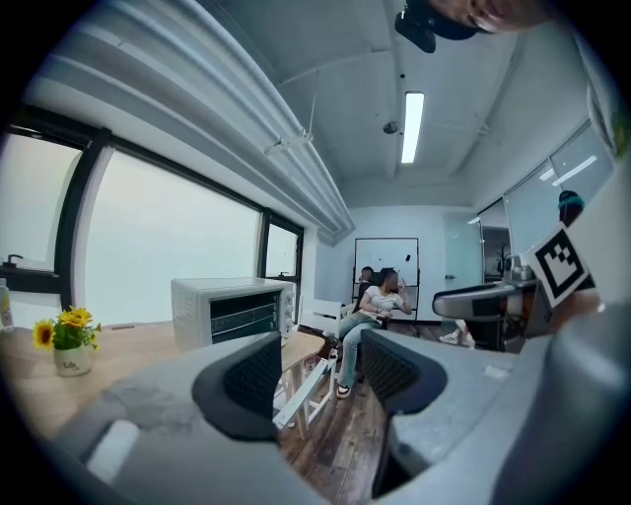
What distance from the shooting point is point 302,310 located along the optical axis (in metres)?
1.167

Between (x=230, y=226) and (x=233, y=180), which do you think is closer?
(x=233, y=180)

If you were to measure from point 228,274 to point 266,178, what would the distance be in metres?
1.015

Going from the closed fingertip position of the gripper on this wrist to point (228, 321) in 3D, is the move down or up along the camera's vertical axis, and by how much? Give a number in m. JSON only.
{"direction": "down", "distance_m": 0.142}

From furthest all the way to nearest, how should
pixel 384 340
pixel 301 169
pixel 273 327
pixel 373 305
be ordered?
pixel 373 305 > pixel 301 169 > pixel 273 327 > pixel 384 340

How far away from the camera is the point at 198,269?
1.026 metres

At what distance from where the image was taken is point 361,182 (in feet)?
10.425

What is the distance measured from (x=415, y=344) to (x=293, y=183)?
1817 mm

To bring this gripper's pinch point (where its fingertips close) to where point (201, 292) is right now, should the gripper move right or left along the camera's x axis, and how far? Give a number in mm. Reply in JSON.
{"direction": "left", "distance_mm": 283}

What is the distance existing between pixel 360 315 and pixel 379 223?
213.9 cm

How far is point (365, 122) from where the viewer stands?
1715 millimetres

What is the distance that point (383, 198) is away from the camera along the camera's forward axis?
296.7 centimetres

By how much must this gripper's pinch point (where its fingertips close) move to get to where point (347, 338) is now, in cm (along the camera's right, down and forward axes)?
(23.2, 65.7, 105.4)

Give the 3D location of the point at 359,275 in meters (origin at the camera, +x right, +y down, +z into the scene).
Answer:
(0.772, 0.382, 2.800)

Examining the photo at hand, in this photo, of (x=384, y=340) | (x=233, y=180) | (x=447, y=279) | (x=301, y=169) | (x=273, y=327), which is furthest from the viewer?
(x=447, y=279)

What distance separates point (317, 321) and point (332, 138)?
2673 mm

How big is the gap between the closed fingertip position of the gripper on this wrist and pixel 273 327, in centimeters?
58.4

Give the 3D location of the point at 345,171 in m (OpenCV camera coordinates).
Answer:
(0.575, -1.872, 2.982)

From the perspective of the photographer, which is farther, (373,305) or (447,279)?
(447,279)

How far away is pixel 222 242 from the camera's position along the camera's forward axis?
1.241 metres

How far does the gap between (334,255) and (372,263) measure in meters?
0.822

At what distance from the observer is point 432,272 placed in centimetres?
246.5

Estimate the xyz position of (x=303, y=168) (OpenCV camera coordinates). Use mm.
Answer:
(-152, -824, 1267)

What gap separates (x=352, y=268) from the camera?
9.872 feet

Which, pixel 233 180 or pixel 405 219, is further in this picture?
pixel 405 219

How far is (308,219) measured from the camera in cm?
216.8

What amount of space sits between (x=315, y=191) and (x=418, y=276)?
233.0cm
